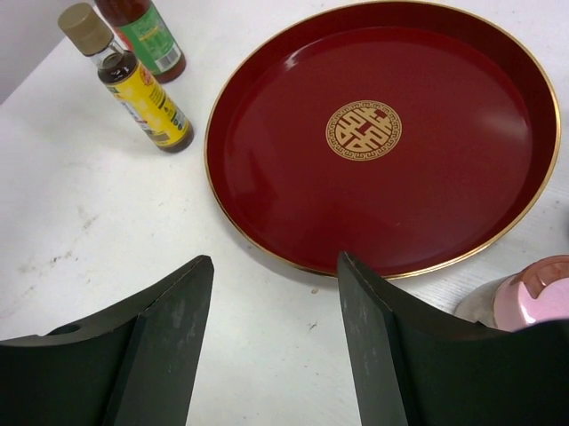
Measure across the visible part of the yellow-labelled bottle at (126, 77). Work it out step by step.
Physical size ≈ 3.6 cm
Edges: (110, 92), (142, 64)
Size in pixels = √((142 − 110)² + (92 − 64)²) = 43 px
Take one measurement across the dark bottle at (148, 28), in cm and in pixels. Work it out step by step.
Physical size ≈ 4.8 cm
Edges: (127, 45), (161, 19)
Size in pixels = √((161 − 127)² + (45 − 19)²) = 43 px
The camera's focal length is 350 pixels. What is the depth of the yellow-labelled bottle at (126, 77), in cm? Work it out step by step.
Distance from the camera = focal length × physical size ÷ size in pixels = 350 × 3.6 ÷ 43 = 29.3 cm
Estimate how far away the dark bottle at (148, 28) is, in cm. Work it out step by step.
Distance from the camera = focal length × physical size ÷ size in pixels = 350 × 4.8 ÷ 43 = 39.1 cm
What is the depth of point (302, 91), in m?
0.37
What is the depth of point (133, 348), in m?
0.07
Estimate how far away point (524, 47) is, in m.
0.30
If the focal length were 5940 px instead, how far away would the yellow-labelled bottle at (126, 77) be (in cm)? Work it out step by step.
Distance from the camera = focal length × physical size ÷ size in pixels = 5940 × 3.6 ÷ 43 = 497.3 cm
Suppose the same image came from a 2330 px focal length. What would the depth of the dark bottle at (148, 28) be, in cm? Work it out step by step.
Distance from the camera = focal length × physical size ÷ size in pixels = 2330 × 4.8 ÷ 43 = 260.1 cm
